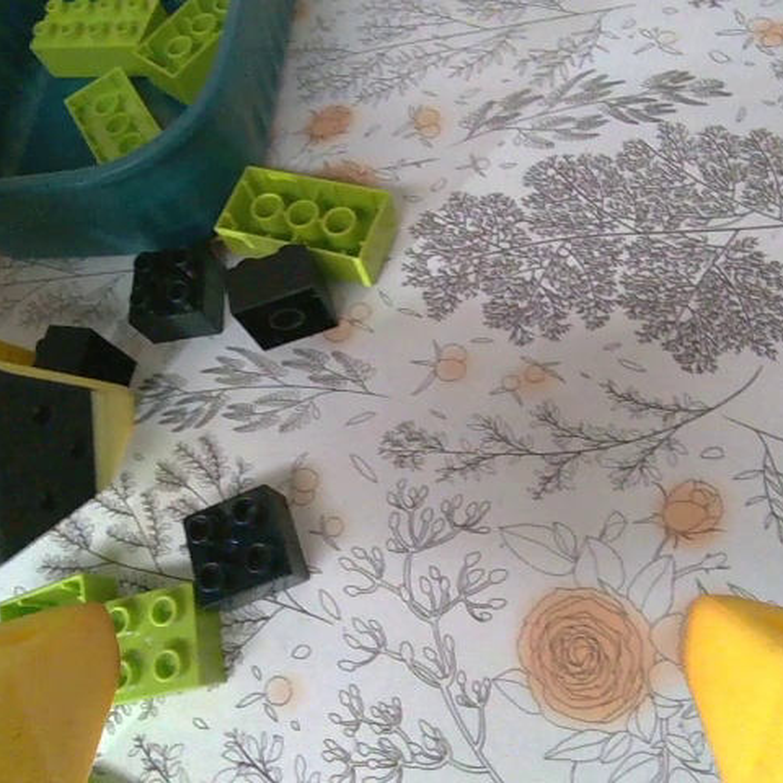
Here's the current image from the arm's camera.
wrist camera: gripper needs up or down to point at the flat green brick at x=168, y=638? Reply in plain English.
Answer: Down, in its own frame.
Horizontally speaking, is the flat green brick at x=168, y=638 right of the tool tip?
Answer: nope
What distance is the small black brick at x=245, y=547 from the camera at? Reply in plain English.
Answer: Maybe 204 mm.
How far ahead of the fingertips, along the gripper's axis, is the flat green brick at x=168, y=638? Reply in plain English.
Answer: I'd say 77 mm.
